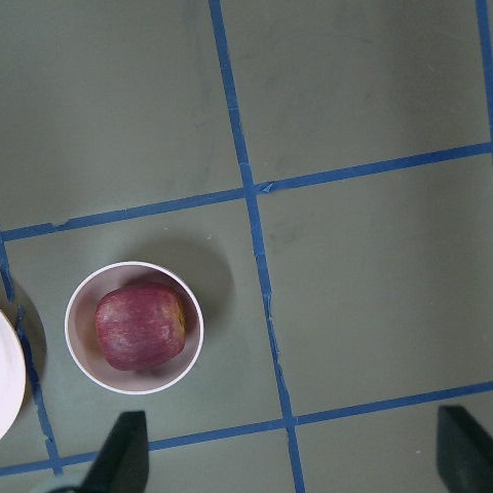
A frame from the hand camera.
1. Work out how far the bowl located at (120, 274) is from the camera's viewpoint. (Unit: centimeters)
About 43.5 cm.
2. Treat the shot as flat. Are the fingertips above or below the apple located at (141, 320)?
In the shot, the fingertips are below the apple located at (141, 320).
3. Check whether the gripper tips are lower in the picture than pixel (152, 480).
No.
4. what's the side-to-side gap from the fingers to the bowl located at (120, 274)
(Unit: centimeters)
Something like 13.6 cm left.
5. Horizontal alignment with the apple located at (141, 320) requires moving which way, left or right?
That's left.
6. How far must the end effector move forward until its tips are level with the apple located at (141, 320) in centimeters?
Around 23.4 cm to go.
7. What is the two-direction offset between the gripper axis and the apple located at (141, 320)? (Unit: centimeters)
Go 10.8 cm left and 2.7 cm down.
